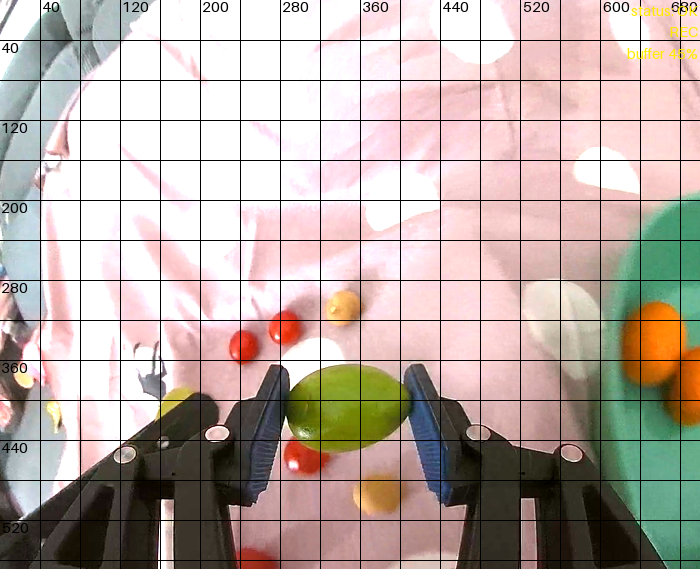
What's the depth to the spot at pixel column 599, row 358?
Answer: 146 mm.
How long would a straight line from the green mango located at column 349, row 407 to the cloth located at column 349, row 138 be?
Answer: 234 mm.
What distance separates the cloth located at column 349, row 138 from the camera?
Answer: 263 mm.
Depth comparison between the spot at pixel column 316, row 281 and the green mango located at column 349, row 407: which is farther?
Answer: The spot at pixel column 316, row 281.
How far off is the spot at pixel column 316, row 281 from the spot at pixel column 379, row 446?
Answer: 139 mm.
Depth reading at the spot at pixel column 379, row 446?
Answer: 182 mm.
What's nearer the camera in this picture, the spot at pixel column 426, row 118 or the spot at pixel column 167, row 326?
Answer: The spot at pixel column 426, row 118.
